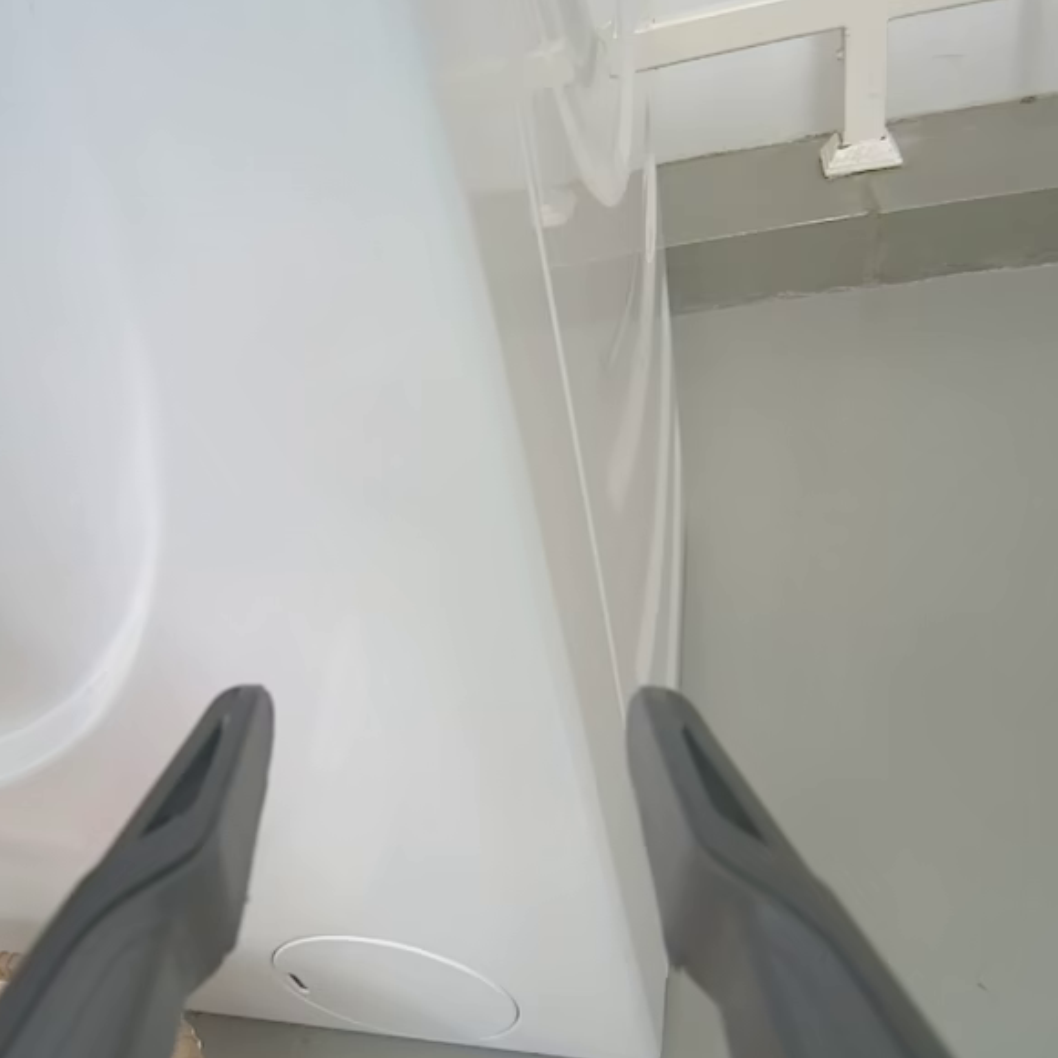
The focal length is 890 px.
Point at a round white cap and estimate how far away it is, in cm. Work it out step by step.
Position in the image: (394, 985)
Endpoints: (274, 969), (516, 1009)
Size in pixels = √((516 - 274)² + (1009 - 969)²) = 245 px
True size ≈ 10.1 cm
Distance = focal length · true size / size in pixels = 890 · 10.1 / 245 = 36.7 cm
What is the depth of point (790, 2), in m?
0.76
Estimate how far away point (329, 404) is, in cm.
17.1
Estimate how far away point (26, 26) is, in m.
0.15
